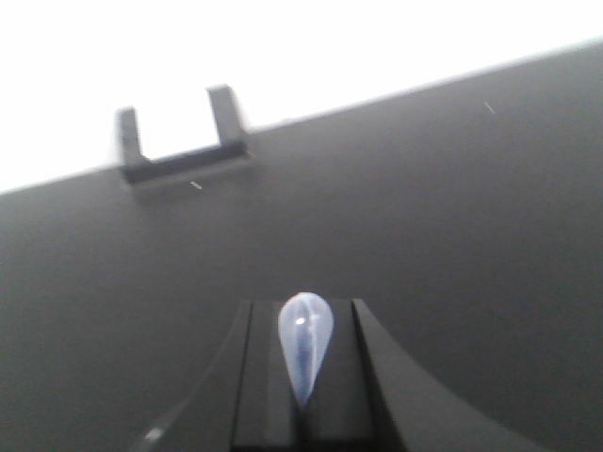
Compare the depth of the spot at (x=310, y=58) and the spot at (x=72, y=338). Which is farther?
Answer:
spot at (x=310, y=58)
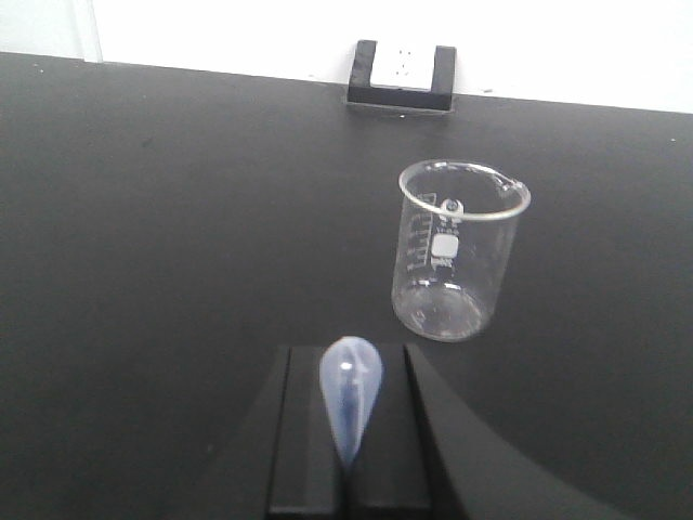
Compare the depth of the spot at (x=0, y=301) and the spot at (x=70, y=473). Which is farther?
Answer:
spot at (x=0, y=301)
